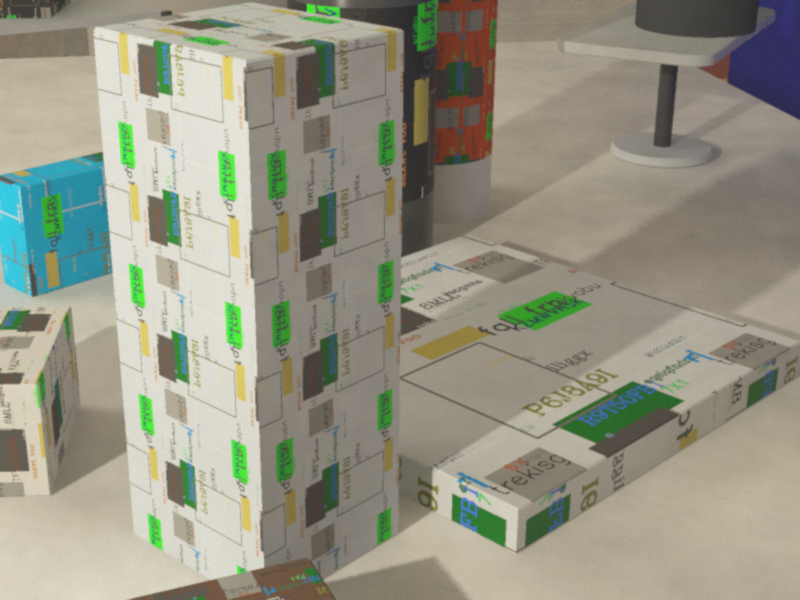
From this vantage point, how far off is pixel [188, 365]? roughly 44 centimeters
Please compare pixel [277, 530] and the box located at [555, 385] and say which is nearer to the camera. pixel [277, 530]
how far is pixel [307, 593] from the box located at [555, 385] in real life roughly 21 centimeters
